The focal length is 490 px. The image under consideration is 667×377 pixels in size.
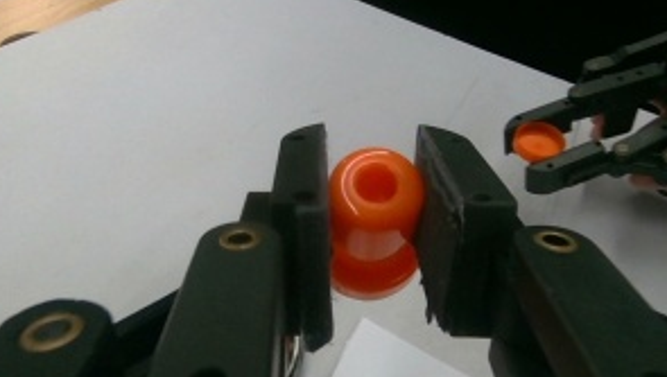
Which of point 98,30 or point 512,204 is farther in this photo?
point 98,30

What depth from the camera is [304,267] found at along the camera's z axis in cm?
8.1

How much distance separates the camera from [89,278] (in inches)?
9.08

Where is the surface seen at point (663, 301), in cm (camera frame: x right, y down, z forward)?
(19.6, 6.7, 28.4)

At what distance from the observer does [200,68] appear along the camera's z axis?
14.68 inches

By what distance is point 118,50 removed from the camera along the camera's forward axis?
0.37m

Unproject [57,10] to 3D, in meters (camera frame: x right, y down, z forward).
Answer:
(-0.239, -0.155, 0.434)

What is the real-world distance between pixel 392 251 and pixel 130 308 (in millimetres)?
165

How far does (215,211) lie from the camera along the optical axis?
0.28m

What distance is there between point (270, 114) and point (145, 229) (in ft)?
0.42

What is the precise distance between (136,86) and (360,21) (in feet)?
0.74

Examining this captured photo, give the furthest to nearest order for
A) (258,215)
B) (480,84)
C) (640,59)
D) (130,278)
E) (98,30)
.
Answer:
1. (480,84)
2. (98,30)
3. (640,59)
4. (130,278)
5. (258,215)

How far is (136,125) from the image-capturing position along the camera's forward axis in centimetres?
31.5

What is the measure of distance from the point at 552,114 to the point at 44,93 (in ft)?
1.03

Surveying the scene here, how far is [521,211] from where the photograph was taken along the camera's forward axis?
1.047ft

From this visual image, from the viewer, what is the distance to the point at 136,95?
336mm

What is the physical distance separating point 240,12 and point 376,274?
1.300 ft

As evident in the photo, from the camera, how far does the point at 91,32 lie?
0.38 meters

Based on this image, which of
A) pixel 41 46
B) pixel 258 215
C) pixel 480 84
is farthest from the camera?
pixel 480 84

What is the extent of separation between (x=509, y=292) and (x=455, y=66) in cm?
39.7

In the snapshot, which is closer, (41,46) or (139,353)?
(139,353)

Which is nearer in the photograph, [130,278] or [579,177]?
[130,278]

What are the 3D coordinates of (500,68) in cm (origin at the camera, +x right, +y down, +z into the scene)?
(15.4, -11.0, 45.6)
